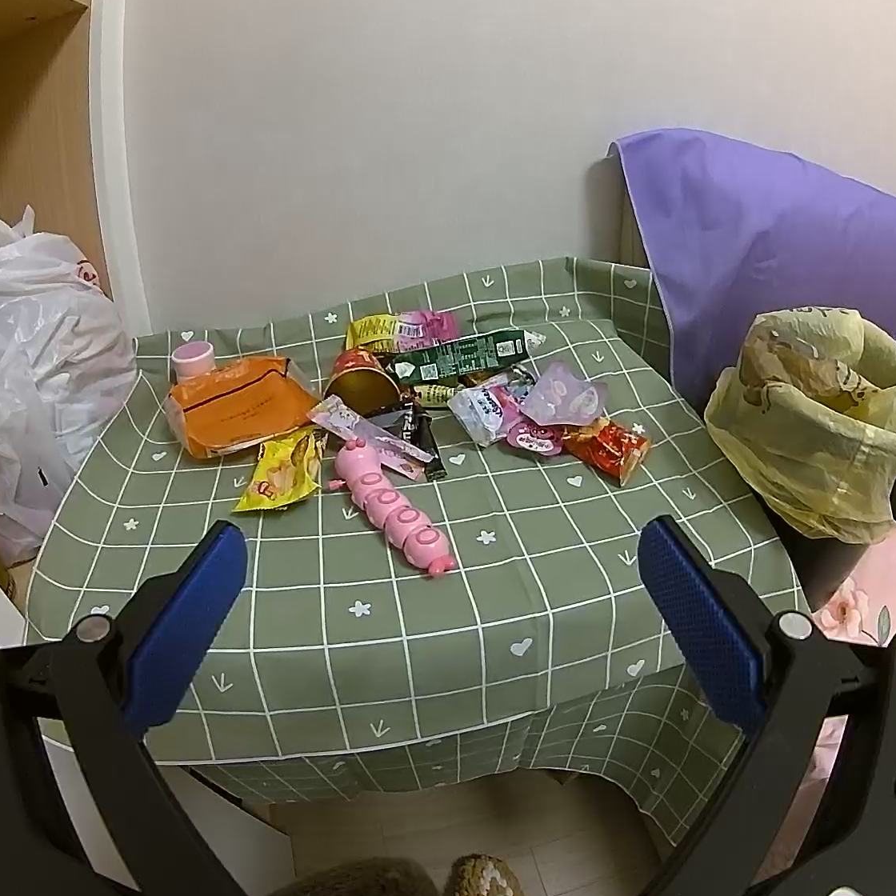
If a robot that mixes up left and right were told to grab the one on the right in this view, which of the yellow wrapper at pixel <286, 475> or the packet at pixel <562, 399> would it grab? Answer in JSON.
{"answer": "the yellow wrapper"}
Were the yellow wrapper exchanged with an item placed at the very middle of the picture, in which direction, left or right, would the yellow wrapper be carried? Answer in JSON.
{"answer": "right"}
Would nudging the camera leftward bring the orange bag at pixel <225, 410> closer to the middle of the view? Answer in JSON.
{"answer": "yes"}
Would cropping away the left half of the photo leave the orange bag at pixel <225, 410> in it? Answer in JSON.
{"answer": "no"}
